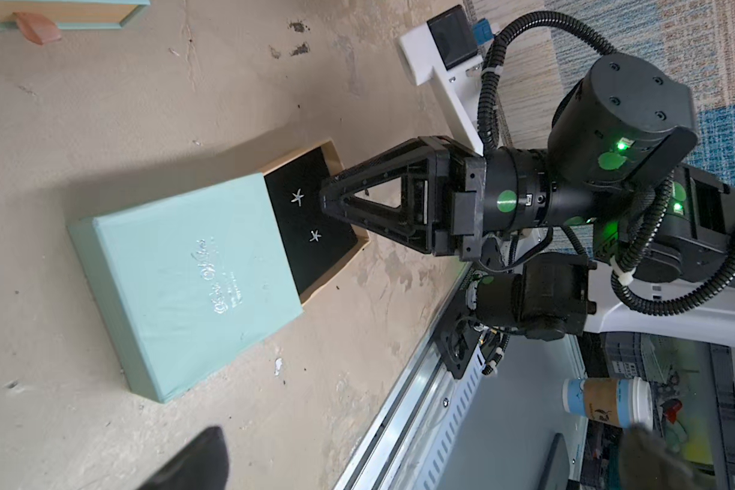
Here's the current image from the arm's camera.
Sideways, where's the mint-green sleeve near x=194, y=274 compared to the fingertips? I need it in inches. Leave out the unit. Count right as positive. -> -4.7
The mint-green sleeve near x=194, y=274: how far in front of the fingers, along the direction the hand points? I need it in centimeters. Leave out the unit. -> 11.0
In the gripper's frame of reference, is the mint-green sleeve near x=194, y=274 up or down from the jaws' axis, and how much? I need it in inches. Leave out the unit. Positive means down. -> 1.3
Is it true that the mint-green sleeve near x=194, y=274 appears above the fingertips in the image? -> yes
